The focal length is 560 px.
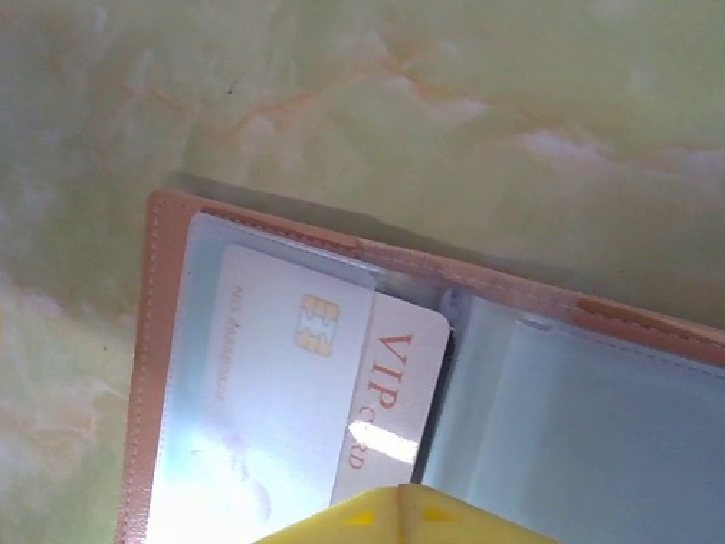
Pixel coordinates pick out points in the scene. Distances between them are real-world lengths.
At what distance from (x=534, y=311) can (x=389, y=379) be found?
0.03m

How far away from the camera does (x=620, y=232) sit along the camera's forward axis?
9.7 cm

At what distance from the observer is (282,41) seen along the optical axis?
5.00 inches

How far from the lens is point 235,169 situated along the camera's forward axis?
13.5 centimetres

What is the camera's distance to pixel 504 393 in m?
0.11

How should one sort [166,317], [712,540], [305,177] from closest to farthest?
[712,540]
[305,177]
[166,317]

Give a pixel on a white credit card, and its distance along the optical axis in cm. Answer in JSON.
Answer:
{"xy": [312, 380], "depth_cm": 12.2}

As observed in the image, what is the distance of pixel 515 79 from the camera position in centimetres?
10.4

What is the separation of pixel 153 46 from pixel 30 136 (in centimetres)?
5.3

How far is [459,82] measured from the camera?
109mm

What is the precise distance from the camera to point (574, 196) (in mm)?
101

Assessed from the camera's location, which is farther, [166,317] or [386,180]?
[166,317]

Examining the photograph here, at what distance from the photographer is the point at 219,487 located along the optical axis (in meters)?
0.14

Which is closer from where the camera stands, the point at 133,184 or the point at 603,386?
the point at 603,386

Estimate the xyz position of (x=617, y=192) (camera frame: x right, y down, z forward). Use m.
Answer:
(0.045, -0.014, 0.097)

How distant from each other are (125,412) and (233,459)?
4.3 centimetres

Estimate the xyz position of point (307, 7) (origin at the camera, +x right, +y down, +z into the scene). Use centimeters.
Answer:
(-1.2, -5.7, 12.4)

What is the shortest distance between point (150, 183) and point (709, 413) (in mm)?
136
